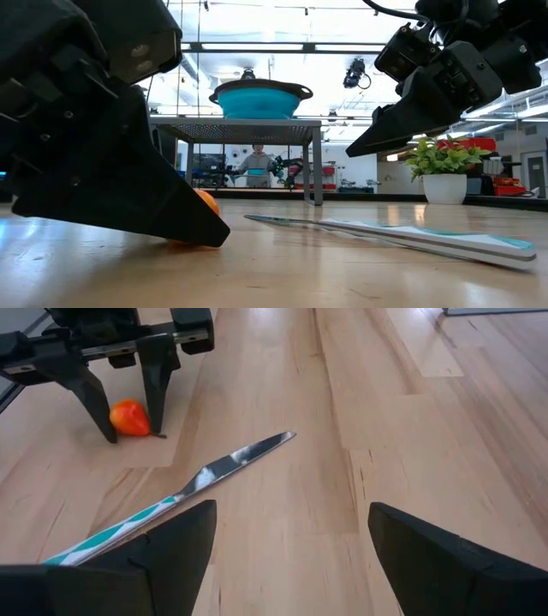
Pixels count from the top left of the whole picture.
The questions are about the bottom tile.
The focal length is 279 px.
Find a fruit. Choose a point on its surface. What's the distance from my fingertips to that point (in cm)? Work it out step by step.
Where the fingertips would meet: at (298, 511), depth ≈ 10.9 cm
Fruit: at (131, 417), depth ≈ 23.9 cm
Forward = object depth - fingertip depth = 23.9 - 10.9 = 13.0 cm
Right of the fingertips ≈ -13.1 cm
Down from the fingertips ≈ -5.9 cm
Straight-line distance = √(forward² + right² + down²) = √(13.0² + (-13.1)² + (-5.9)²) = 19.4 cm
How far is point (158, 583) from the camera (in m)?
0.063
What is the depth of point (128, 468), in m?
0.227
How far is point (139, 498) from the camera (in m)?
0.209
